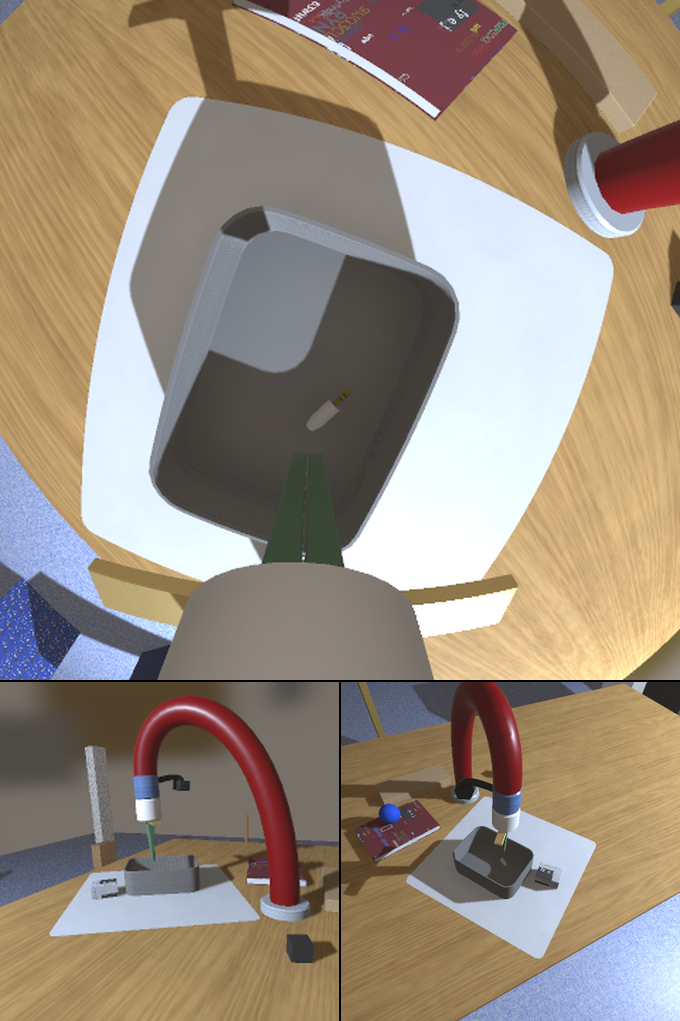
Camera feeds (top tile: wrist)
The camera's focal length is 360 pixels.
The depth of pixel (25, 497) is 101.2 cm.
The bin at (289, 361) has a depth from the camera of 23.1 cm.
In camera coordinates, the box at (587, 58) has a depth of 19.2 cm.
The book at (400, 40) appears at a camera distance of 19.3 cm.
